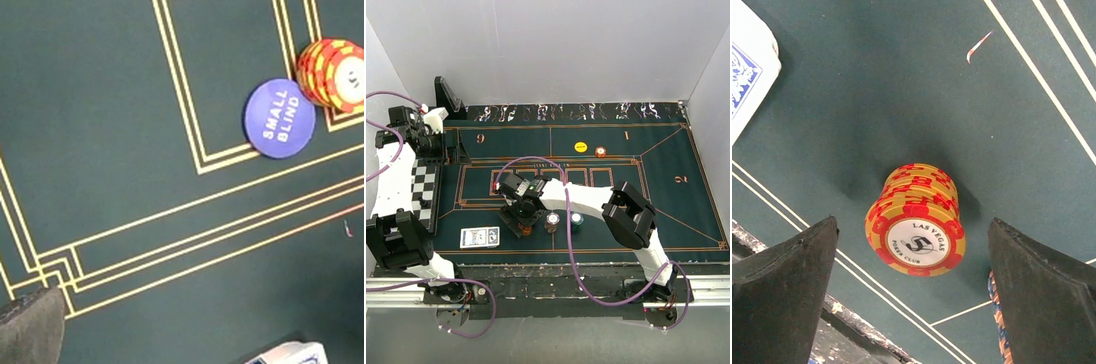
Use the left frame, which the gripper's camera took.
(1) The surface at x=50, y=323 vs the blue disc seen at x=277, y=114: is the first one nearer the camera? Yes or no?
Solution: Yes.
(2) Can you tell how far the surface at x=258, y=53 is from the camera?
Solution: Approximately 34.6 centimetres.
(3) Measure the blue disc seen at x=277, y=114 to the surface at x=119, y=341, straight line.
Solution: Approximately 16.8 centimetres.
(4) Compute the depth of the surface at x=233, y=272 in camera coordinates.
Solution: Approximately 36.0 centimetres.
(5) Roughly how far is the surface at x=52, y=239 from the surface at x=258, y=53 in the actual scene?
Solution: Approximately 16.1 centimetres.
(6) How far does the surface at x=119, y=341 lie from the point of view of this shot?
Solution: Approximately 34.4 centimetres.
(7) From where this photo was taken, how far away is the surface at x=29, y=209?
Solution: Approximately 31.9 centimetres.
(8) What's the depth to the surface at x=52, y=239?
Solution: Approximately 32.5 centimetres.
